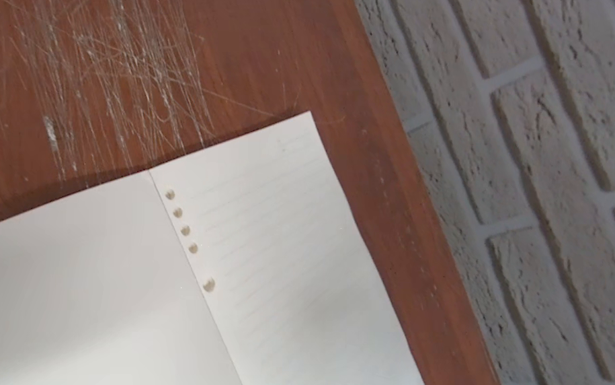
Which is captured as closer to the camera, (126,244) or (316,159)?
(126,244)

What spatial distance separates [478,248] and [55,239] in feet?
1.41

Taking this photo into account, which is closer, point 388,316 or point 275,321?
point 275,321

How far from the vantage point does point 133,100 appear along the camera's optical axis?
0.23 metres

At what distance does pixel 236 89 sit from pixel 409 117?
270mm

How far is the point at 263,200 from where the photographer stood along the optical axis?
278 millimetres

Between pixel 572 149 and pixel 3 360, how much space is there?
18.13 inches

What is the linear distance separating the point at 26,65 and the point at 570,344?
49.6cm

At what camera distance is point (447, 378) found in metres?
0.39

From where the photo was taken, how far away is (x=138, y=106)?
228 mm

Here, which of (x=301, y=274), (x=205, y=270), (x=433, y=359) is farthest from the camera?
(x=433, y=359)

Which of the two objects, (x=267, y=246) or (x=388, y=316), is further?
(x=388, y=316)

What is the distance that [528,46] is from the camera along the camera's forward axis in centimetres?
46.8

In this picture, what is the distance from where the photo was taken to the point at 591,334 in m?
0.47

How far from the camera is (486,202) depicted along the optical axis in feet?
1.64

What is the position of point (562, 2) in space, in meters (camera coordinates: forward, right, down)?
(0.452, 0.191, -0.140)

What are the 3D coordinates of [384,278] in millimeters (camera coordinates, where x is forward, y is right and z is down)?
(359, 52, 60)

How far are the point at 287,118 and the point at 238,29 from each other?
0.07 metres

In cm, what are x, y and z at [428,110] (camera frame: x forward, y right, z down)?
(51.5, 11.1, -7.5)

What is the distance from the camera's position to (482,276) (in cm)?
51.2

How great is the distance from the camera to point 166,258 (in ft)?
0.69

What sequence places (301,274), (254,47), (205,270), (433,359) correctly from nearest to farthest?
1. (205,270)
2. (301,274)
3. (254,47)
4. (433,359)

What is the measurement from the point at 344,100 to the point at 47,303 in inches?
11.51
